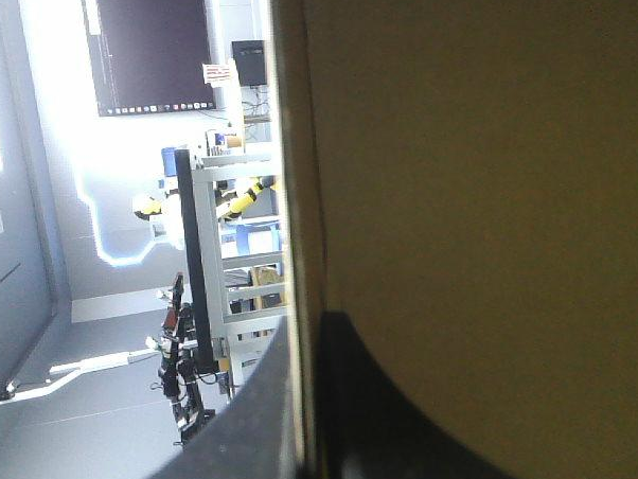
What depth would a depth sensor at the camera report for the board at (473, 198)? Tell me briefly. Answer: About 0.16m.
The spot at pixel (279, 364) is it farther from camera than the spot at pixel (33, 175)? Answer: no
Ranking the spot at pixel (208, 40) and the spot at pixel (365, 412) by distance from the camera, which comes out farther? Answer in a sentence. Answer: I'd go with the spot at pixel (208, 40).
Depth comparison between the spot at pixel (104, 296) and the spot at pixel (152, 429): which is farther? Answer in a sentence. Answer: The spot at pixel (104, 296) is further away.
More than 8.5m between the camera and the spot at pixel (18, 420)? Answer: no
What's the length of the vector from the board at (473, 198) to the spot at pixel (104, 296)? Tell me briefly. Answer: 5.85m
